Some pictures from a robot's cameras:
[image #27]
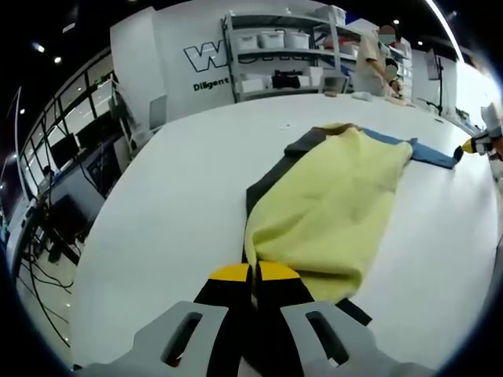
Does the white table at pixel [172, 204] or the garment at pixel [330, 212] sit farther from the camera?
white table
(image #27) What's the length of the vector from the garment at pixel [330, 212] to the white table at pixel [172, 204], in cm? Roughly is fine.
21
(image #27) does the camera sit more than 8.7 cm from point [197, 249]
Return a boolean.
true
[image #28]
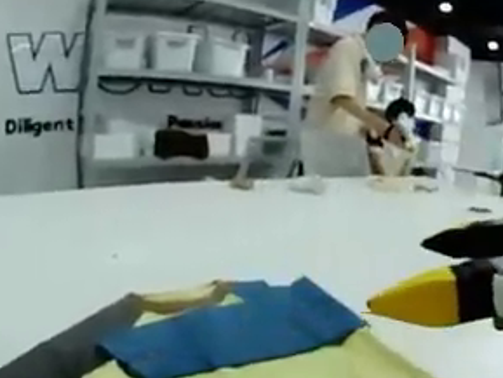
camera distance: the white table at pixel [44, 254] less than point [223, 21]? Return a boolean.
true
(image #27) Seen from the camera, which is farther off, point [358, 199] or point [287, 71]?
point [287, 71]
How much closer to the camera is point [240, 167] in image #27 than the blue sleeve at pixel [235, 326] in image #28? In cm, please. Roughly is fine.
11
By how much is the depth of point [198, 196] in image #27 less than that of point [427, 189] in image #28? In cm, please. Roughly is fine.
133
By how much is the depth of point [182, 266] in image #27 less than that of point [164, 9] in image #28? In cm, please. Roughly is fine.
235
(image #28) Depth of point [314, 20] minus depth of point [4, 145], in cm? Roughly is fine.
68
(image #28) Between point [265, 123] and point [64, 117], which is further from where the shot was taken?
point [265, 123]
